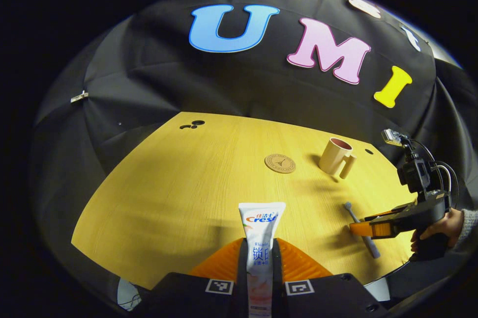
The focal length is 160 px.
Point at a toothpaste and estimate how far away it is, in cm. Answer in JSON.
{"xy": [261, 215], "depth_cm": 13.2}
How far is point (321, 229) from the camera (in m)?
0.284
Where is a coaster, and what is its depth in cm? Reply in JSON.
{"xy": [279, 162], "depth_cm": 44.6}
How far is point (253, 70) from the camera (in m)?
0.482
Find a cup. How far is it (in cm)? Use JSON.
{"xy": [338, 154], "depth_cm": 40.6}
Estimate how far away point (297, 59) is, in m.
0.436
